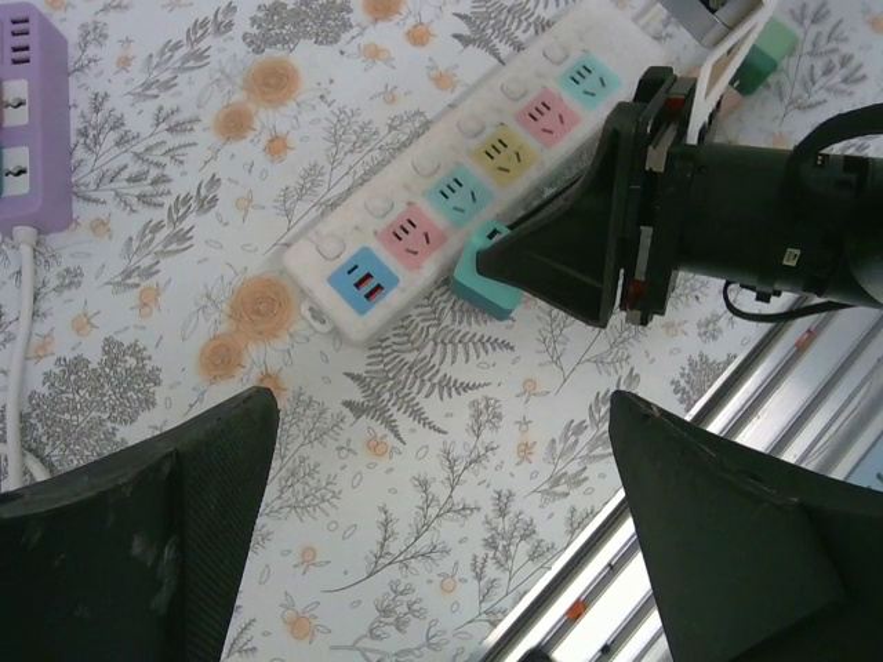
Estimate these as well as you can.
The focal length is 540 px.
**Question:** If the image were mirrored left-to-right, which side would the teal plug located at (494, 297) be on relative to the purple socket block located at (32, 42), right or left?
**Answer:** Left.

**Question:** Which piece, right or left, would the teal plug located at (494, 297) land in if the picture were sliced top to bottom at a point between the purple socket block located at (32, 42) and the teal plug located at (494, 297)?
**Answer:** Right.

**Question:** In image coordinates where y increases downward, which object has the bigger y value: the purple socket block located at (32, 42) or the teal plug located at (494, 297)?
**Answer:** The teal plug.

